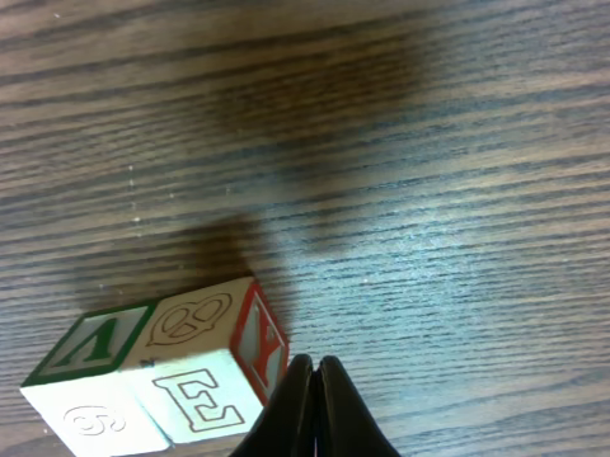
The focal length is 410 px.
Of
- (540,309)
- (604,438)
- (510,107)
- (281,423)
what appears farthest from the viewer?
(604,438)

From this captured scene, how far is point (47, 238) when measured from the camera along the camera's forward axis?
120mm

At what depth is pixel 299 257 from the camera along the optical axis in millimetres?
116

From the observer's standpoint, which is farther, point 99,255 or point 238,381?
point 99,255

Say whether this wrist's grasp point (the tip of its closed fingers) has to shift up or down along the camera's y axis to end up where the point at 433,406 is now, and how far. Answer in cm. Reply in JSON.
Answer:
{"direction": "down", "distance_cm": 2.6}

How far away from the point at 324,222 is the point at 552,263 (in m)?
0.06

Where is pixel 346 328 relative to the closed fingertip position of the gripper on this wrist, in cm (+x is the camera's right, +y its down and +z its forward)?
(1.1, -0.4, 3.1)

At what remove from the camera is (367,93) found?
0.09 metres

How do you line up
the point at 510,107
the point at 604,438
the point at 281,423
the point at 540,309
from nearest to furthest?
the point at 281,423 → the point at 510,107 → the point at 540,309 → the point at 604,438

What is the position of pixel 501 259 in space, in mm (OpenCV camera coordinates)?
(53, 8, 111)

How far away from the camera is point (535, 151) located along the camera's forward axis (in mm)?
96

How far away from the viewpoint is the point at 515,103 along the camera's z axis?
92 mm

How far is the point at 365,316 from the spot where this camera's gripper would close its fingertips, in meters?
0.03

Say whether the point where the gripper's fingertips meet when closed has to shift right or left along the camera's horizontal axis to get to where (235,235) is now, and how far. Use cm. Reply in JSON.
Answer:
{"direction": "left", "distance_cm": 2.1}

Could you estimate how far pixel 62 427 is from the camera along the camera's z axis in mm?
109

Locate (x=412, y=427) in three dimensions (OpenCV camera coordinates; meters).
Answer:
(0.038, 0.070, 0.145)

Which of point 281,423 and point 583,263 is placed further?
point 583,263

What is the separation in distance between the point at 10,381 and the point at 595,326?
19.7cm

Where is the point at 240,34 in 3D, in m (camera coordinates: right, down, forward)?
(-0.014, -0.043, 0.090)

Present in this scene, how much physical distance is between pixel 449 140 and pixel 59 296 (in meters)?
0.12

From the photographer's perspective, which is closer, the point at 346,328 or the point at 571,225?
the point at 571,225

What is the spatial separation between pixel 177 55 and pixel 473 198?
79 millimetres

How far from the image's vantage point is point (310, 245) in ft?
0.37

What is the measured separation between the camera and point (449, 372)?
0.13m

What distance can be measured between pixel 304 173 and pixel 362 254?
1.11 inches

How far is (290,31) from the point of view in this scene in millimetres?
89

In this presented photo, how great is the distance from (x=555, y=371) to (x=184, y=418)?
11.2 centimetres
